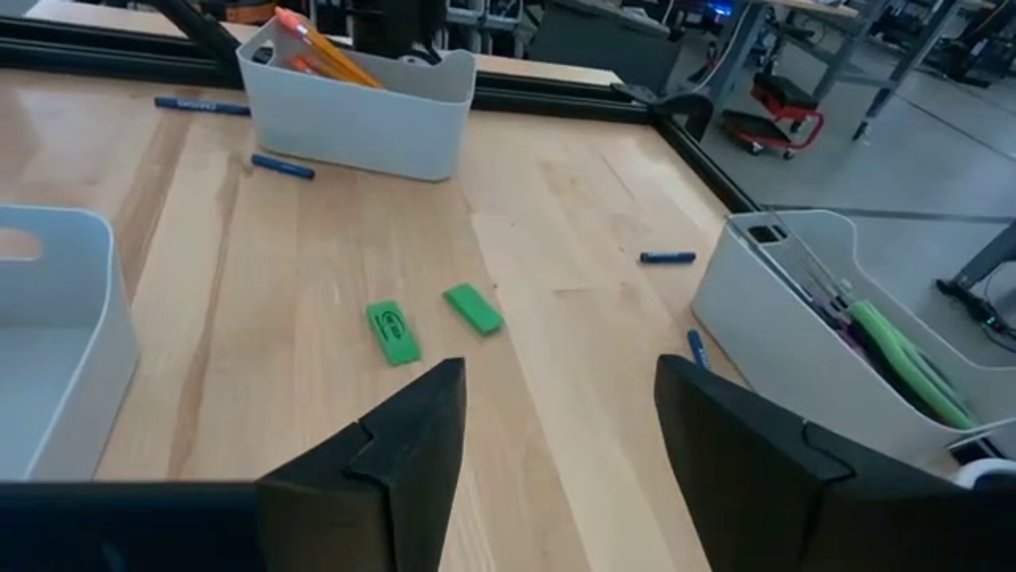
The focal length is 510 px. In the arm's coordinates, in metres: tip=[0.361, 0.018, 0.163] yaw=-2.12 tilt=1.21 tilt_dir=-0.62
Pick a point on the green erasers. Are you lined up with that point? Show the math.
Green erasers: at (473, 310)
Going straight down, the gripper lands: below the image
Error right in the image ≈ -0.005 m
Error up in the image ≈ 0.190 m
Image right, in the arm's axes = (cos(yaw), sin(yaw)) = (cos(-2.12), sin(-2.12)) = (-0.522, -0.853)
Image up, in the arm's axes = (-sin(yaw), cos(yaw)) = (0.853, -0.522)
Move = error right × image right + error up × image up = -0.005 × (-0.522, -0.853) + 0.190 × (0.853, -0.522) = (0.165, -0.095) m
New position = tip + move = (0.361, 0.018) + (0.165, -0.095) = (0.526, -0.077) m
Distance to move = √(0.165² + (-0.095)²) = 0.190 m
Lined up (within 0.02 m)? 0.190 ≥ 0.02, so no
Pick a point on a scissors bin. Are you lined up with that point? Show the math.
Scissors bin: at (810, 332)
Going straight down, the gripper lands: below the image
Error right in the image ≈ 0.202 m
Error up in the image ≈ 0.149 m
Image right, in the arm's axes = (cos(yaw), sin(yaw)) = (cos(-2.12), sin(-2.12)) = (-0.522, -0.853)
Image up, in the arm's axes = (-sin(yaw), cos(yaw)) = (0.853, -0.522)
Move = error right × image right + error up × image up = 0.202 × (-0.522, -0.853) + 0.149 × (0.853, -0.522) = (0.022, -0.250) m
New position = tip + move = (0.361, 0.018) + (0.022, -0.250) = (0.383, -0.232) m
Distance to move = √(0.022² + (-0.250)²) = 0.251 m
Lined up (within 0.02 m)? 0.251 ≥ 0.02, so no
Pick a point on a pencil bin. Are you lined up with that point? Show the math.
Pencil bin: at (365, 104)
Going straight down, the gripper lands: below the image
Error right in the image ≈ -0.113 m
Error up in the image ≈ 0.345 m
Image right, in the arm's axes = (cos(yaw), sin(yaw)) = (cos(-2.12), sin(-2.12)) = (-0.522, -0.853)
Image up, in the arm's axes = (-sin(yaw), cos(yaw)) = (0.853, -0.522)
Move = error right × image right + error up × image up = -0.113 × (-0.522, -0.853) + 0.345 × (0.853, -0.522) = (0.353, -0.084) m
New position = tip + move = (0.361, 0.018) + (0.353, -0.084) = (0.714, -0.066) m
Distance to move = √(0.353² + (-0.084)²) = 0.363 m
Lined up (within 0.02 m)? 0.363 ≥ 0.02, so no
